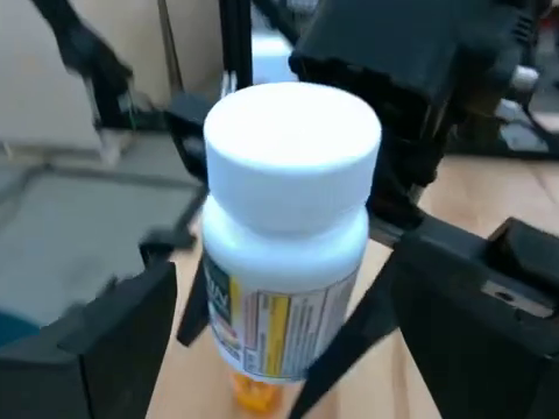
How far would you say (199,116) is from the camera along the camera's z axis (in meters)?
0.169

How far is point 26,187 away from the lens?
6.681 feet

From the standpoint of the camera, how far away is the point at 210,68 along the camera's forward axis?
3622 mm

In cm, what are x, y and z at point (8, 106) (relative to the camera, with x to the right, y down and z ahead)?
(-159.8, -60.9, 206.6)

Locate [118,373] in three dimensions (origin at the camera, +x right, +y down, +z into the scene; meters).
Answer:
(-0.030, 0.030, 0.066)

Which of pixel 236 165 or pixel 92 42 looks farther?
pixel 92 42

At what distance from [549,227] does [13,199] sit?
2.317 metres

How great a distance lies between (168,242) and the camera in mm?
400

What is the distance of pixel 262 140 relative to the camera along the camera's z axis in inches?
3.33

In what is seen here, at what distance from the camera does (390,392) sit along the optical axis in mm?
280

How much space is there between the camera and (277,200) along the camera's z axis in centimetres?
8.4

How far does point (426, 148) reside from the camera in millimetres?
157

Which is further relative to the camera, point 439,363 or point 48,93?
point 48,93

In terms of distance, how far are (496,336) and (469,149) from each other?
570mm

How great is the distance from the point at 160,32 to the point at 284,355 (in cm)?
302.7

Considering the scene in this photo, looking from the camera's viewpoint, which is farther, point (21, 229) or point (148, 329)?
point (21, 229)

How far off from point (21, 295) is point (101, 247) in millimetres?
366
